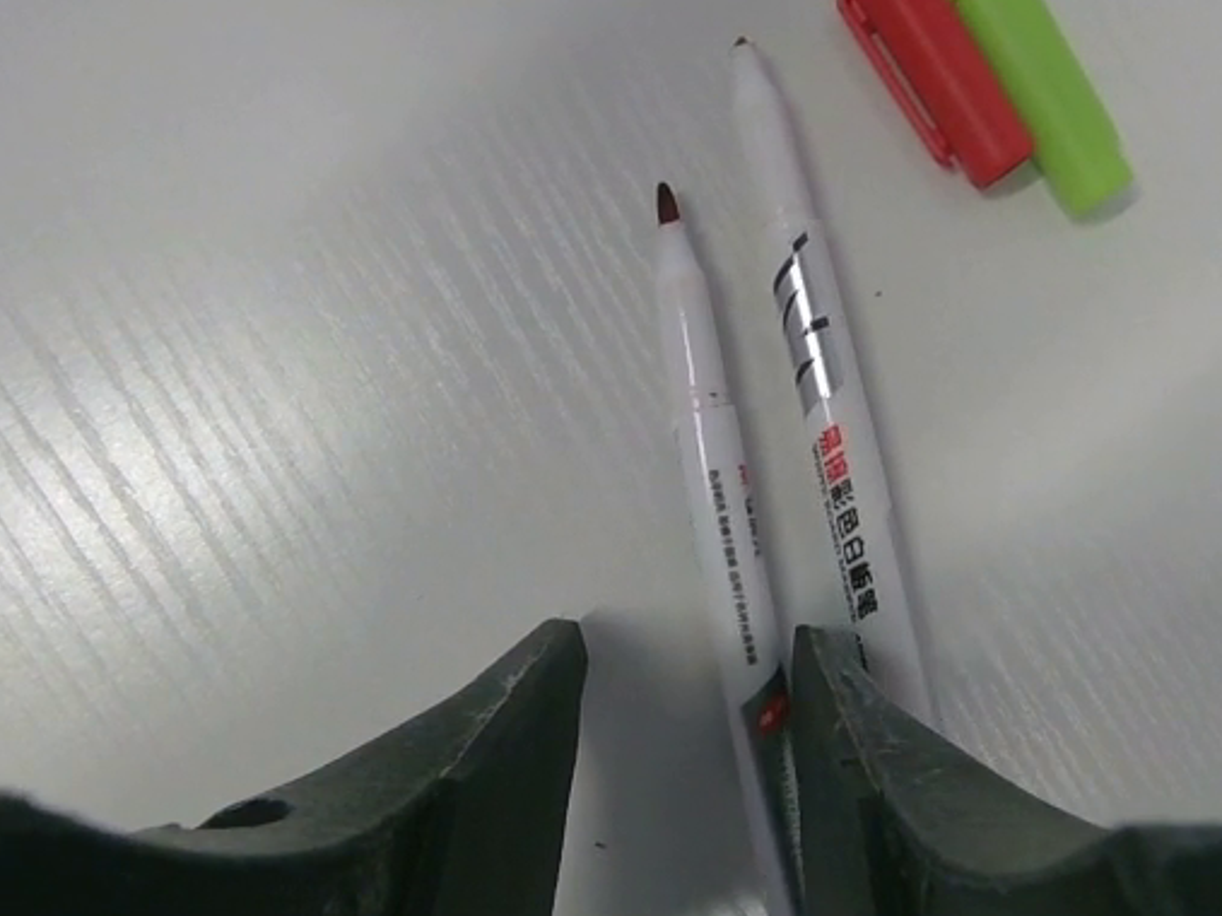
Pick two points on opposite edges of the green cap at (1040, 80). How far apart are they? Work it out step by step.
Physical size ≈ 1.2 cm
Edge pixels: (1010, 97), (1079, 60)
Size in the image = √((1079 - 1010)² + (97 - 60)²) = 78 px
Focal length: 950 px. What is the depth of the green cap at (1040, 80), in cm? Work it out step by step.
Depth = focal length · physical size / size in the image = 950 · 1.2 / 78 = 14.6 cm
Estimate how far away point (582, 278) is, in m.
0.15
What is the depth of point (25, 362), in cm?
14.3
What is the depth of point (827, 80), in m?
0.15
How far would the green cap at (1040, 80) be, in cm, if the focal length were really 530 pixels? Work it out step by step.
Depth = focal length · physical size / size in the image = 530 · 1.2 / 78 = 8.2 cm
